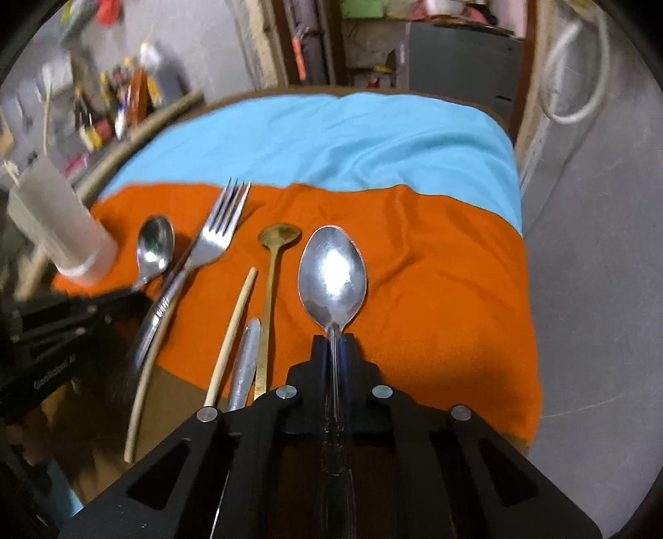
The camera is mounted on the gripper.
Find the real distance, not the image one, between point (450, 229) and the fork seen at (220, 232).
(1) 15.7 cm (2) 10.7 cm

1

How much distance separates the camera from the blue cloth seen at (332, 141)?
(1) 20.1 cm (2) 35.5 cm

1

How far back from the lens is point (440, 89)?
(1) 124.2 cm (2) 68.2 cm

2

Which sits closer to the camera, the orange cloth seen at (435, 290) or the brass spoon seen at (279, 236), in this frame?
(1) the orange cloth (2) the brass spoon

1

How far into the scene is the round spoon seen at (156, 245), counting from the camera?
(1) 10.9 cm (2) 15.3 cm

2

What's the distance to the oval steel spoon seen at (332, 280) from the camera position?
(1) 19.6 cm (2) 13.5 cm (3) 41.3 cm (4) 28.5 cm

2

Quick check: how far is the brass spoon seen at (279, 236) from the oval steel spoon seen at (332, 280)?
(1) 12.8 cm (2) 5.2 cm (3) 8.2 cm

2

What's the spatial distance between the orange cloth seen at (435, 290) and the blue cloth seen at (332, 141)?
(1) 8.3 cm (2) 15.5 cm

2

